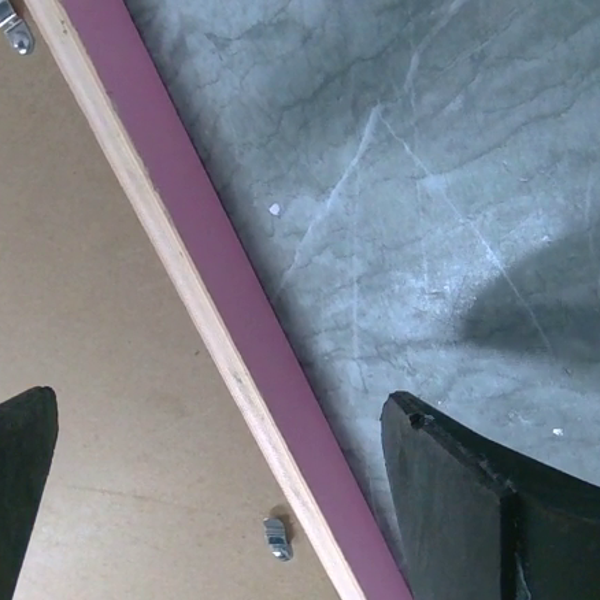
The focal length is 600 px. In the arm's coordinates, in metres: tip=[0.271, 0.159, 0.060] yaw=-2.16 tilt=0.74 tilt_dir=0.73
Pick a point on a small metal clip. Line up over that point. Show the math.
Small metal clip: at (273, 526)
Going straight down, the gripper lands at: (336, 306)
Offset right in the image ≈ -0.002 m
Offset up in the image ≈ -0.094 m
Image right, in the arm's axes = (cos(yaw), sin(yaw)) = (cos(-2.16), sin(-2.16)) = (-0.556, -0.831)
Image up, in the arm's axes = (-sin(yaw), cos(yaw)) = (0.831, -0.556)
Move = offset right × image right + offset up × image up = -0.002 × (-0.556, -0.831) + (-0.094) × (0.831, -0.556) = (-0.077, 0.054) m
Goal = tip + move = (0.271, 0.159) + (-0.077, 0.054) = (0.194, 0.213) m
Length of the move = √((-0.077)² + 0.054²) = 0.094 m
Lined up already (within 0.02 m)? 0.094 ≥ 0.02, so no
